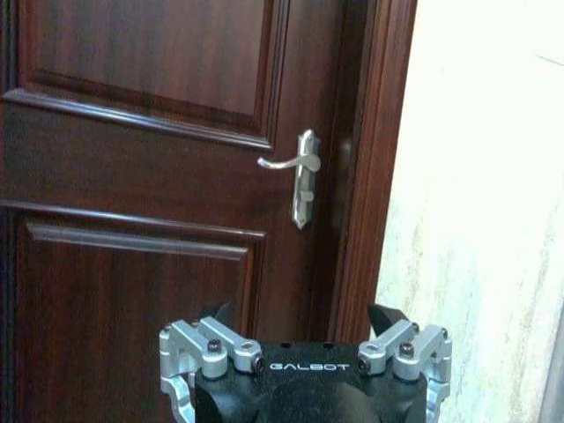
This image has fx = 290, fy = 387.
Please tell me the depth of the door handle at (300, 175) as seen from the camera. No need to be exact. 57 centimeters
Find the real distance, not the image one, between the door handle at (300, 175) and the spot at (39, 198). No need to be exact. 45 centimeters
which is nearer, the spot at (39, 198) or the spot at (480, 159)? the spot at (39, 198)
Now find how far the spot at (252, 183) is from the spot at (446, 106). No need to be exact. 38 centimeters
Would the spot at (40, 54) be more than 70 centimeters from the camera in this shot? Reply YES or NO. NO
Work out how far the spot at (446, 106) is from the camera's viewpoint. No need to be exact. 55 centimeters
